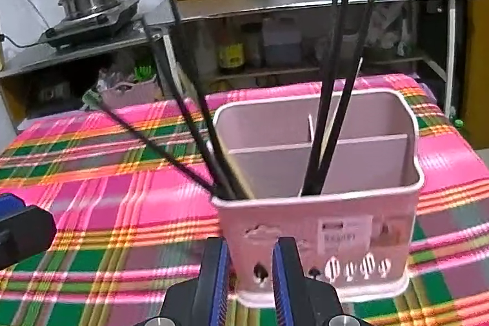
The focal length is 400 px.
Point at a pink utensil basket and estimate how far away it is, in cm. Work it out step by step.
Pixel: (351, 232)
Endpoints: (213, 205), (419, 190)
Apparent span = sqrt((419 - 213)^2 + (205 - 190)^2) = 207 px
Actual span ≈ 13.9 cm
Distance = focal length * actual span / apparent span = 400 * 13.9 / 207 = 26.9 cm
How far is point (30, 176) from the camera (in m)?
0.559
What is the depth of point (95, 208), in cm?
45.8
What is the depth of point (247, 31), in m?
1.613
